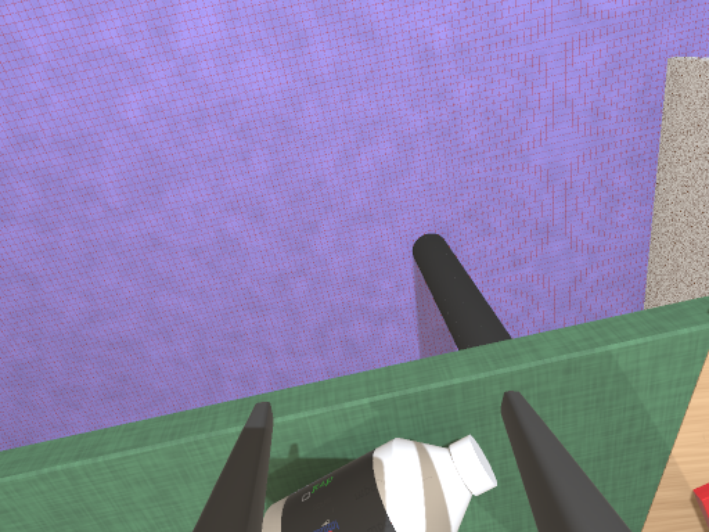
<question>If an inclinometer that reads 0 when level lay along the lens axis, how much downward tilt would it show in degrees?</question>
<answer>64 deg</answer>
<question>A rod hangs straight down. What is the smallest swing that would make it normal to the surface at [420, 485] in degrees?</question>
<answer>64 deg</answer>
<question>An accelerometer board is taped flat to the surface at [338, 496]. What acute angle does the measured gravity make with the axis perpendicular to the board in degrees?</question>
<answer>83 deg</answer>
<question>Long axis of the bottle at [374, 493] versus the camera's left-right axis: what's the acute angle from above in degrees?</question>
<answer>33 deg</answer>
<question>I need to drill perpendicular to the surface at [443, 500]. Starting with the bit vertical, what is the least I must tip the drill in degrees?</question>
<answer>44 deg</answer>
